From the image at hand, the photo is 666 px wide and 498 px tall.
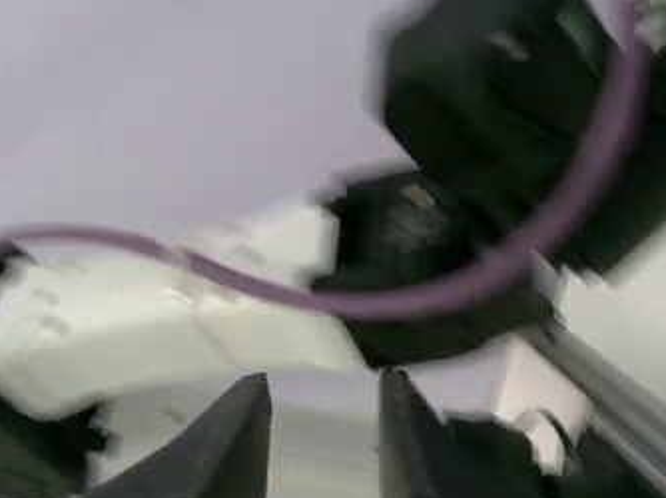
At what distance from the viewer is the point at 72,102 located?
2.284 ft

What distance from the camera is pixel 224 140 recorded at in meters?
0.71

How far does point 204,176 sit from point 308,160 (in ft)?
0.31

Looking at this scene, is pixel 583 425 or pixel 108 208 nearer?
pixel 583 425

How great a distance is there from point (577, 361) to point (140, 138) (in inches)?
16.50

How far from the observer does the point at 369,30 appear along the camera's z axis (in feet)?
2.30

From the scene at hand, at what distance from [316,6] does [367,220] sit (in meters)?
0.44

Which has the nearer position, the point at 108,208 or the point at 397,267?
the point at 397,267

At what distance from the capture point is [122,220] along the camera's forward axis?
28.20 inches

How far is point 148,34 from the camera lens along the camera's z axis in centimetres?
69.5

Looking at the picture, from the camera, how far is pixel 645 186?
10.22 inches

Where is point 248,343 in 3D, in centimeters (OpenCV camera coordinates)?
(-3.5, 4.0, 33.0)

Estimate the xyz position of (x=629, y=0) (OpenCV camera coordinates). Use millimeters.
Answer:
(101, -84, 268)

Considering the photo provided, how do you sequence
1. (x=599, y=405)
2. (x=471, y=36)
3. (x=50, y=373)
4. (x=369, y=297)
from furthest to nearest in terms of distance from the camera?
(x=599, y=405)
(x=50, y=373)
(x=369, y=297)
(x=471, y=36)

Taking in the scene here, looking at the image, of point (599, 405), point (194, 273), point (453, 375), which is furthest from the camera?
point (453, 375)

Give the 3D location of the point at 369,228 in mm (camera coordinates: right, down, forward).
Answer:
(15, -8, 310)

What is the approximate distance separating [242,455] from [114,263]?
10.35 inches

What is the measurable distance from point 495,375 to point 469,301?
501 millimetres

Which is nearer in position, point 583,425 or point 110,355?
point 110,355

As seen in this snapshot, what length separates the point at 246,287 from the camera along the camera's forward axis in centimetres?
31.3

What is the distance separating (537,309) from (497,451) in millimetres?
196

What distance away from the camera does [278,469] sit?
432 mm

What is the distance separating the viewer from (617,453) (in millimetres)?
528
